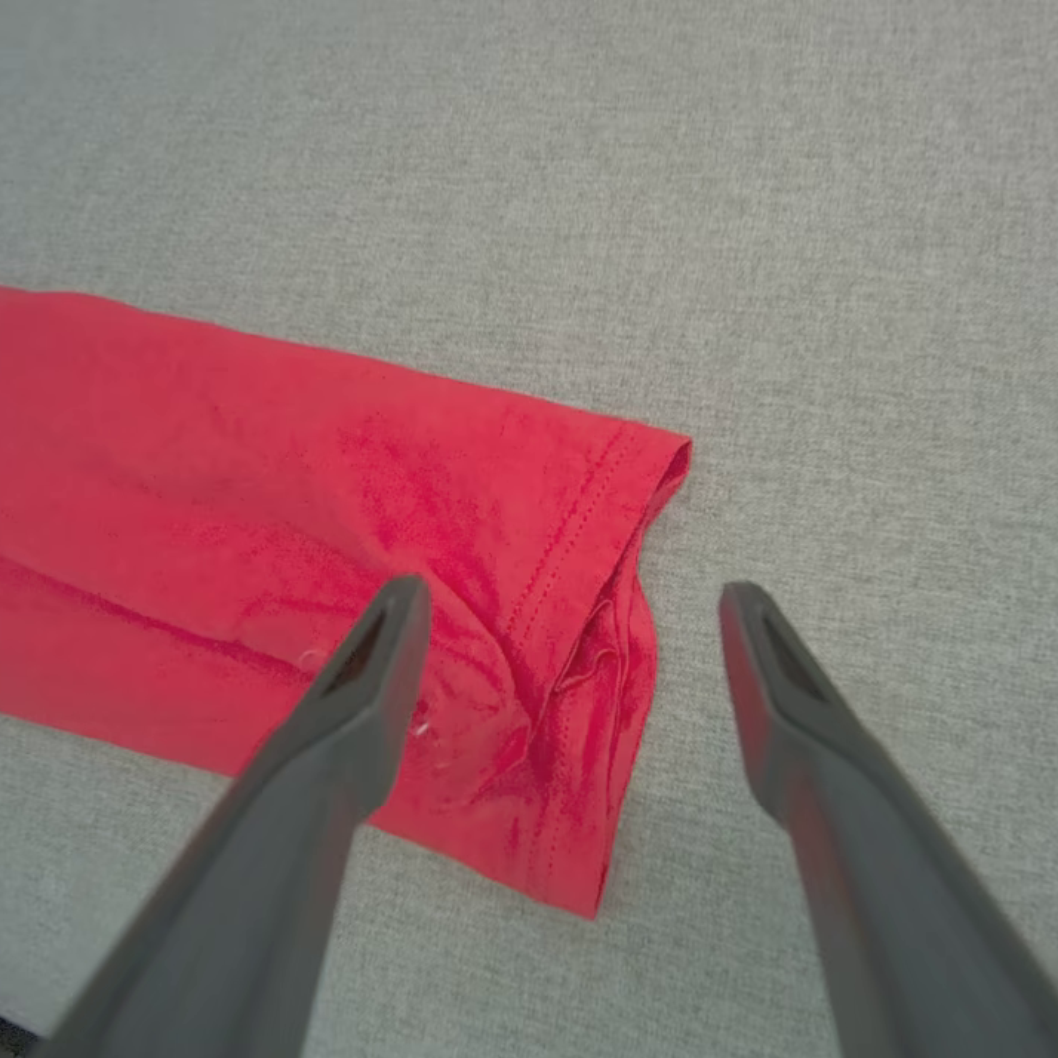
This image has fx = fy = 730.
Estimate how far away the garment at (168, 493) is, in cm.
22.7
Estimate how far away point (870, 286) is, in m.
0.206
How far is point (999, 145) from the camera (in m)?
0.211
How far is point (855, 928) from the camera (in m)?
0.065
